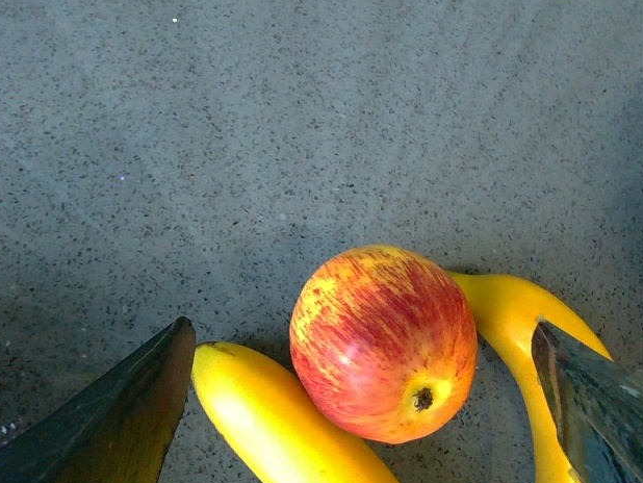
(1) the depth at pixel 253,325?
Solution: 21.1 centimetres
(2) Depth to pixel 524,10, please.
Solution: 31.3 centimetres
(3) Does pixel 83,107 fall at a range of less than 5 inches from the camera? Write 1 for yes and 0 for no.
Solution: 0
